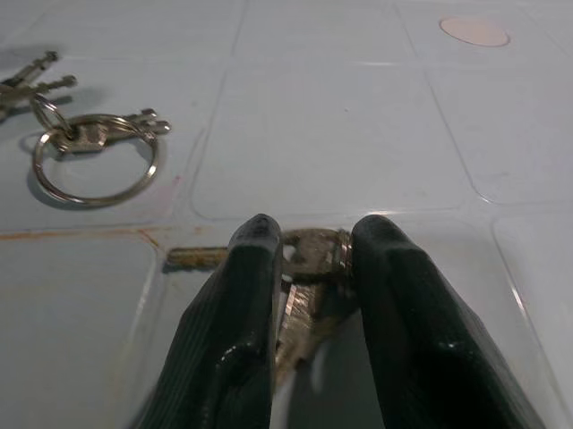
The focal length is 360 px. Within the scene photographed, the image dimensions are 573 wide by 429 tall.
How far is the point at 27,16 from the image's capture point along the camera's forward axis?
205 millimetres

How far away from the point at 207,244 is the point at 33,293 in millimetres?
52

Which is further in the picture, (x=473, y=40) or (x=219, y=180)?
(x=473, y=40)

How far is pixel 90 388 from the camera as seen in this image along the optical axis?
0.090 metres

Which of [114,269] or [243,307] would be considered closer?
[243,307]

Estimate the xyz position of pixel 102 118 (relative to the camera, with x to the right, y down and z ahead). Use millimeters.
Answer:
(-70, -35, 139)

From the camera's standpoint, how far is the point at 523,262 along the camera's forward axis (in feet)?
0.390

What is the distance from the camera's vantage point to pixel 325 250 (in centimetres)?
11.3

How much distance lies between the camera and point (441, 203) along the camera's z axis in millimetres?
134

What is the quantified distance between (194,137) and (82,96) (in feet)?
0.185

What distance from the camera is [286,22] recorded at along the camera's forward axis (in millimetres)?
230

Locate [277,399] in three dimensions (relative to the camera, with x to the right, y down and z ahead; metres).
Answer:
(-0.002, 0.046, 0.087)

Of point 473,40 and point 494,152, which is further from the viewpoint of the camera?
point 473,40

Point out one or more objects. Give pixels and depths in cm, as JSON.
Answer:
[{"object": "key", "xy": [308, 245], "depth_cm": 11.6}]

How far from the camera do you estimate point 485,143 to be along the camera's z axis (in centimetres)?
16.2

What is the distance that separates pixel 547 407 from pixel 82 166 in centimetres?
16.8

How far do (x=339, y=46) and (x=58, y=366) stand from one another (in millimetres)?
204

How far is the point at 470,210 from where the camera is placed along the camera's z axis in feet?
0.434
